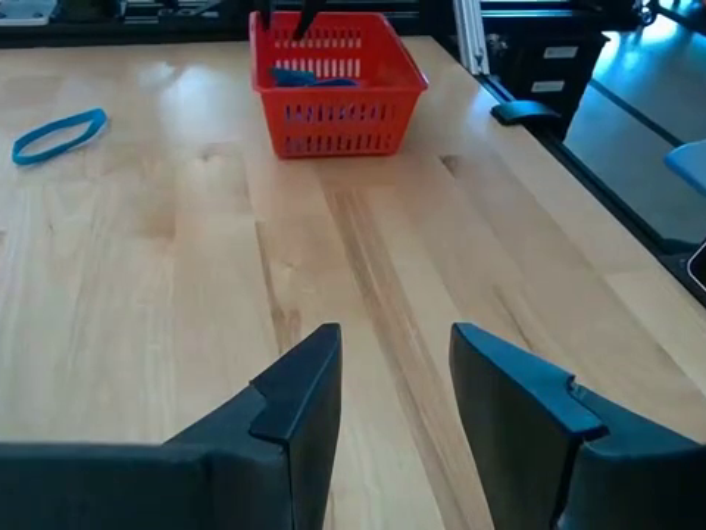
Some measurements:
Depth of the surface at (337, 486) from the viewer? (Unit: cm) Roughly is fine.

18 cm

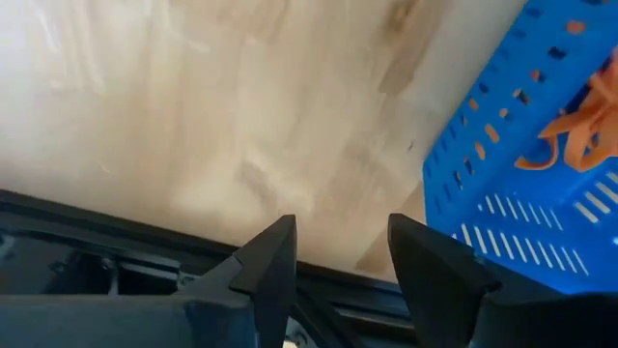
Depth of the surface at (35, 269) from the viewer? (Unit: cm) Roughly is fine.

14 cm

